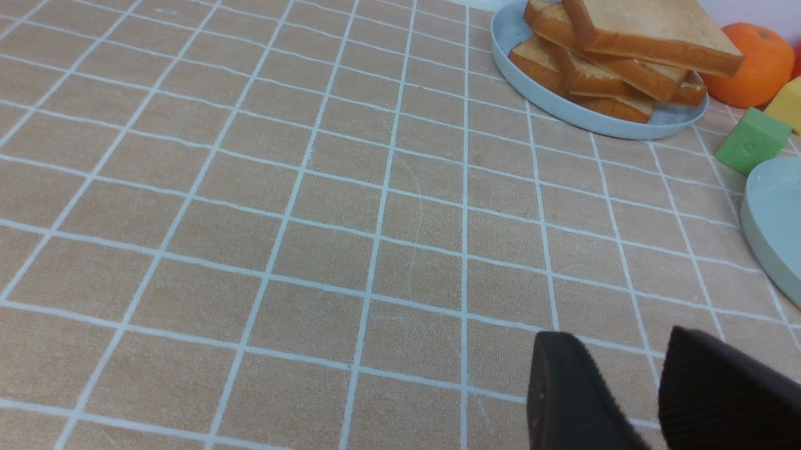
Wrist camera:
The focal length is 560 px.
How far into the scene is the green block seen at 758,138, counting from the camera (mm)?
426 millimeters
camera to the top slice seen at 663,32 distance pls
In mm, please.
403 millimeters
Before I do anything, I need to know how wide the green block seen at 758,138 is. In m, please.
0.036 meters
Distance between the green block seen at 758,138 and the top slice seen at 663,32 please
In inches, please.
4.4 inches
